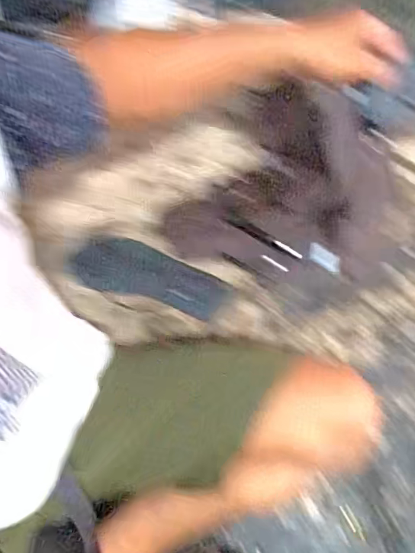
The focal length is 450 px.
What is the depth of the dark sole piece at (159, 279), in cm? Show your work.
Edge pixels: (74, 254), (227, 297)
True size ≈ 24.4 cm
Apparent size = √((227 - 74)² + (297 - 254)²) = 159 px
Depth = focal length · true size / apparent size = 450 · 24.4 / 159 = 69.1 cm
